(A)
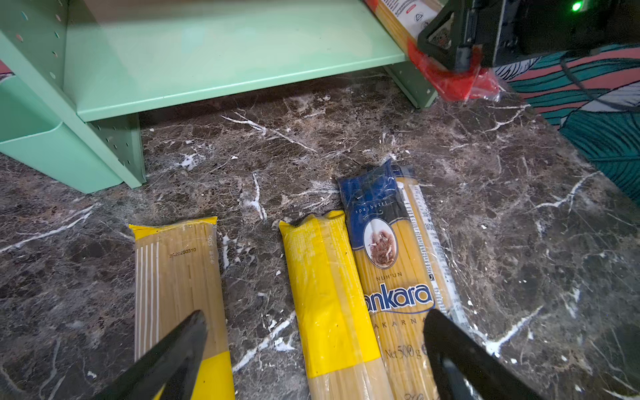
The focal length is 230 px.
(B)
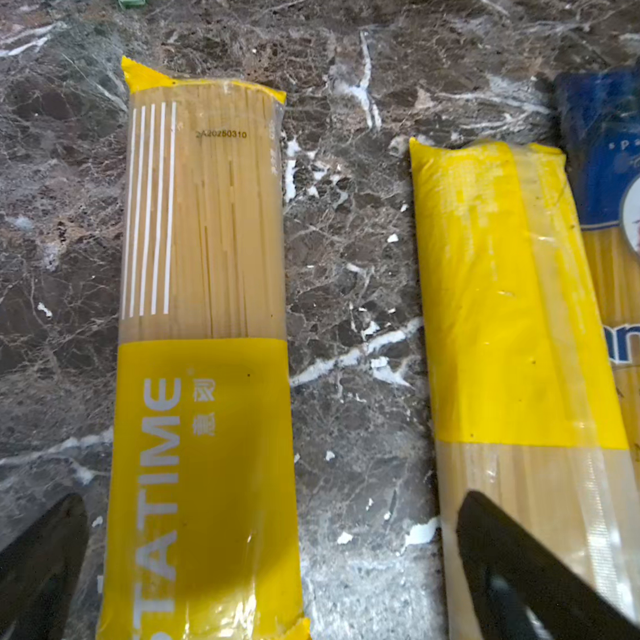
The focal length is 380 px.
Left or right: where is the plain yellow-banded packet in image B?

right

